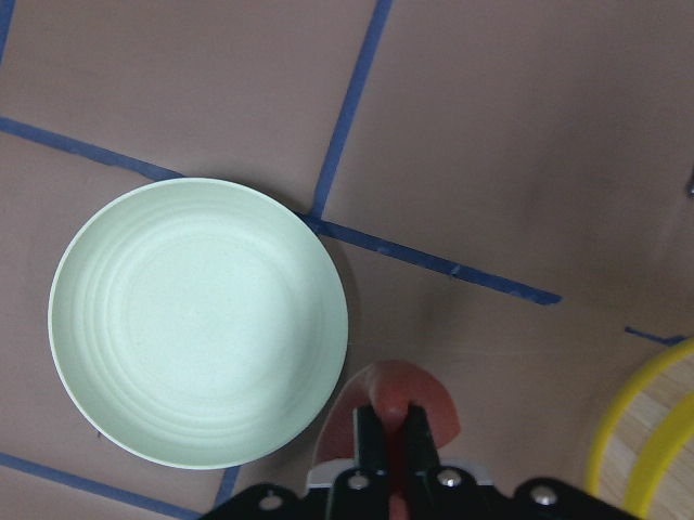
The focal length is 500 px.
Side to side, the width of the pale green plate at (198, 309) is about 21 centimetres.
